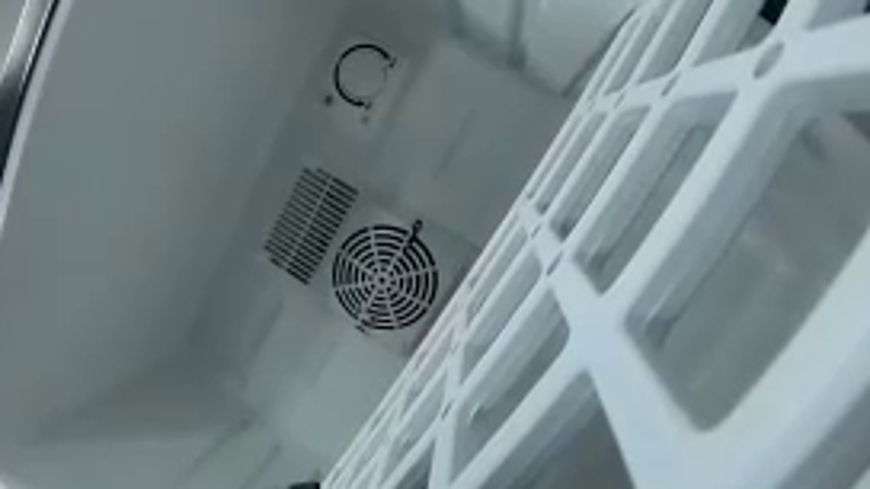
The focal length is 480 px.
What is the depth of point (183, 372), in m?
0.394
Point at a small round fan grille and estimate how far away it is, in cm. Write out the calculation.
Position in the image: (382, 273)
Endpoints: (331, 278), (436, 278)
Size in pixels = 436 - 331 = 105 px
Actual size: about 7.9 cm
Depth = focal length * actual size / size in pixels = 480 * 7.9 / 105 = 36.1 cm
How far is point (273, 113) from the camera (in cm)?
32.8
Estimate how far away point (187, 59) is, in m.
0.229
